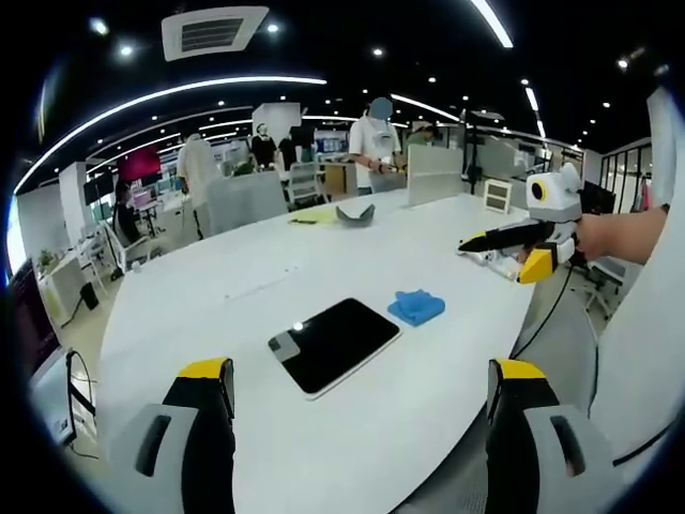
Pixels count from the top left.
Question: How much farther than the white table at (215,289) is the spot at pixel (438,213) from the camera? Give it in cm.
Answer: about 59.1 cm

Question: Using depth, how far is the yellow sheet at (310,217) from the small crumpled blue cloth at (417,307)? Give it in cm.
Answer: about 80.3 cm

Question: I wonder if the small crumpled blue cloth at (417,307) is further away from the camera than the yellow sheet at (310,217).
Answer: nope

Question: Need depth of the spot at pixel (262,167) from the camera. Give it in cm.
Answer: about 359.4 cm

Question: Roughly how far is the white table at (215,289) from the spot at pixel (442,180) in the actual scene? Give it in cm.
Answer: about 147.9 cm

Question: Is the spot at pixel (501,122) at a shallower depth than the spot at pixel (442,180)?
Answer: nope

